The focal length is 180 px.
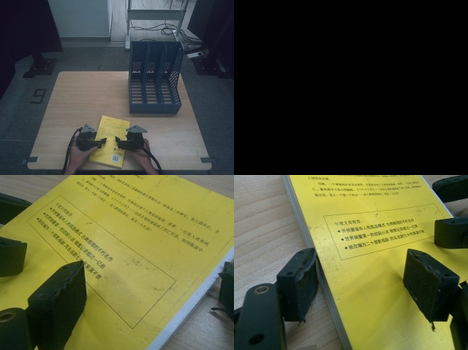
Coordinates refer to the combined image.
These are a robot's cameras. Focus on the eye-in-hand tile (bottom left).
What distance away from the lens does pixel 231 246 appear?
0.324 feet

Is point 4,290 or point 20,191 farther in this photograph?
point 20,191

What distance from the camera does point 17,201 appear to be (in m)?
0.157

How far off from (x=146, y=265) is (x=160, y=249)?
0.013 metres

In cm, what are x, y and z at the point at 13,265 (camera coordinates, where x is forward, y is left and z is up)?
(11.6, 6.1, -0.2)

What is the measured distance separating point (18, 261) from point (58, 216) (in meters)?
0.045

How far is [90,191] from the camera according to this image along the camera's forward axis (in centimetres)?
14.9

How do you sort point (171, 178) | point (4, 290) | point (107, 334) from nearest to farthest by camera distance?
point (107, 334) → point (4, 290) → point (171, 178)

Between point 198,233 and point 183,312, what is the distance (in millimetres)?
50

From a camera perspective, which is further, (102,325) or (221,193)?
(221,193)

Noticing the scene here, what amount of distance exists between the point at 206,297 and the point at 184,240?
36mm

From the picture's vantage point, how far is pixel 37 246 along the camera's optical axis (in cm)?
12.3

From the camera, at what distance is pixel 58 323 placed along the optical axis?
6.5 cm

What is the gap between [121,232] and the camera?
0.122 metres

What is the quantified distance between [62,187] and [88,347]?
5.12 inches

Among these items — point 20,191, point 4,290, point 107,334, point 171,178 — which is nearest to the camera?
point 107,334

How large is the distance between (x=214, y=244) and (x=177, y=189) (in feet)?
0.171

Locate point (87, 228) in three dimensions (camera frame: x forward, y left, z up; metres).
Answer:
(0.120, 0.018, 0.022)

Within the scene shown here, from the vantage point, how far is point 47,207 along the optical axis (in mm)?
151

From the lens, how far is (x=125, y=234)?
0.397 ft

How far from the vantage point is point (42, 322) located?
0.207ft

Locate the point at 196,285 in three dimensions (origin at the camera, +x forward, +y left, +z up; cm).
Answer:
(9.3, -4.2, -1.2)

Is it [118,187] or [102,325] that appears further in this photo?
[118,187]
